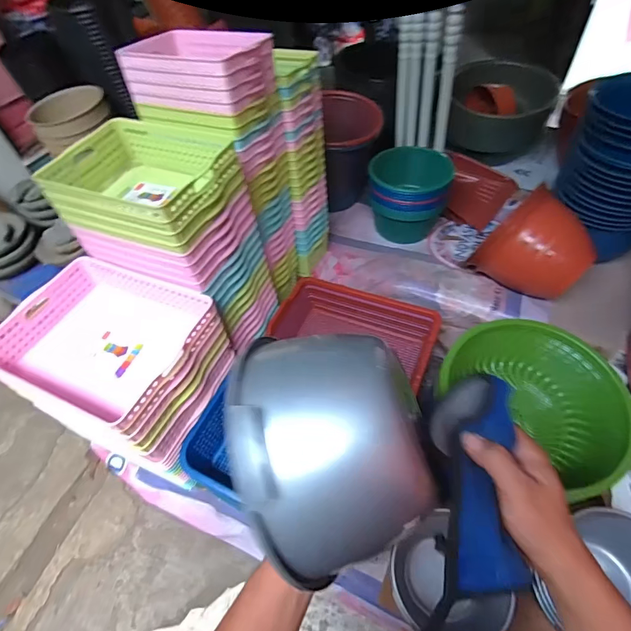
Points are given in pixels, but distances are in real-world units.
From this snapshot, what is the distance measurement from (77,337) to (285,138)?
1.981ft

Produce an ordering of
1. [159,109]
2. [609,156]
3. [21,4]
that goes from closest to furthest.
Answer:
[159,109] < [609,156] < [21,4]

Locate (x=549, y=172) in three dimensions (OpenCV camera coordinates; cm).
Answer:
(85.1, -52.2, 143.0)

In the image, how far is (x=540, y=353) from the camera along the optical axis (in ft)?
2.539

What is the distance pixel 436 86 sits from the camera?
3.825ft

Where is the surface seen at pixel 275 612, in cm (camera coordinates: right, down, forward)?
(-3.3, 24.2, 32.0)

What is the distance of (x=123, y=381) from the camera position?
27.81 inches

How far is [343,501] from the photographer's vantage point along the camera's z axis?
0.905ft

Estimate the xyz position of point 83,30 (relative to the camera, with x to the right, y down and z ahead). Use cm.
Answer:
(-71.8, -88.3, 121.6)

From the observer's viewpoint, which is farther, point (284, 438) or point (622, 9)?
point (622, 9)

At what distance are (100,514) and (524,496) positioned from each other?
1358 mm

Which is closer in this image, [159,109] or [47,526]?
[159,109]

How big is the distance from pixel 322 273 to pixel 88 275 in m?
0.637

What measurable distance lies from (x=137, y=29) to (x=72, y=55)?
248 millimetres

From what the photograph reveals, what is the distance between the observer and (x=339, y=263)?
4.048 ft

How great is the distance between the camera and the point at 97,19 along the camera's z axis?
1189 millimetres

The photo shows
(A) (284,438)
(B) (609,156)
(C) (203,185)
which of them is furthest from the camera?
(B) (609,156)

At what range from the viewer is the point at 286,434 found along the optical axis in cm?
27.3

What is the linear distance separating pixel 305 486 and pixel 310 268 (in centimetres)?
101.3

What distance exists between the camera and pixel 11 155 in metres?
1.386

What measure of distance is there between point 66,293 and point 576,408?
1.021m

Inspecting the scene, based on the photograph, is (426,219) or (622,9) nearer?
(426,219)

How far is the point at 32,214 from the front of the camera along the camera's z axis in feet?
4.539
